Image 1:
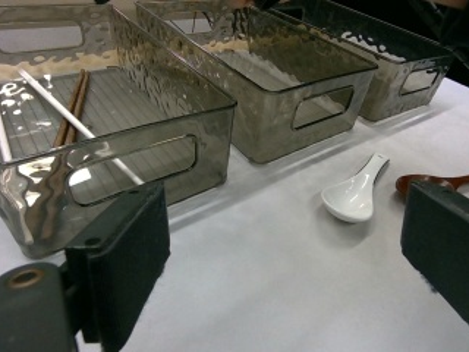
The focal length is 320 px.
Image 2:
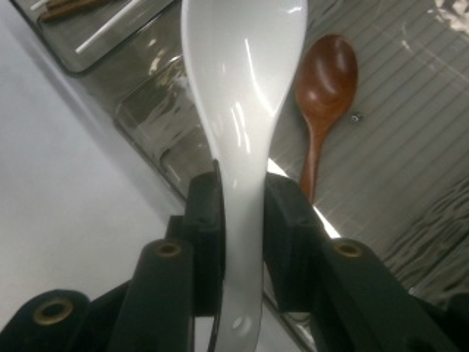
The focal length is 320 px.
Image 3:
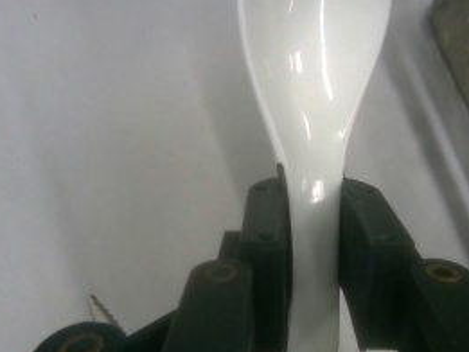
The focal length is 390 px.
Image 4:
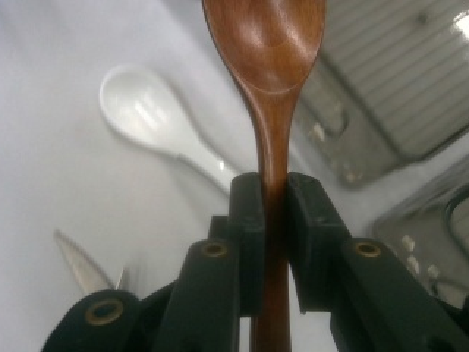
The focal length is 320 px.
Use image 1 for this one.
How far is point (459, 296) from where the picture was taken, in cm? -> 7.0 centimeters
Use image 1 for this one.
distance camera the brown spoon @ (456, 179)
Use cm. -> 28.5 centimeters
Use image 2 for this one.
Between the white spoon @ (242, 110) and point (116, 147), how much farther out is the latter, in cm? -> 15.6 centimeters
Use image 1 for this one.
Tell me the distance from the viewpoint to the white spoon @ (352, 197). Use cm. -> 26.0 centimeters
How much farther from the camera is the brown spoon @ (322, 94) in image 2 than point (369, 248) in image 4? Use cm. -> 15.2 centimeters
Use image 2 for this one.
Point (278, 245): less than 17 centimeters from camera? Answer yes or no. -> yes
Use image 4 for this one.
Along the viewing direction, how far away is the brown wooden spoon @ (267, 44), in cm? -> 7.7 centimeters
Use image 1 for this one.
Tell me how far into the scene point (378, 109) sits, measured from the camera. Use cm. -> 36.6 centimeters
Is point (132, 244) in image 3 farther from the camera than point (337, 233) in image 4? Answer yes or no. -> yes
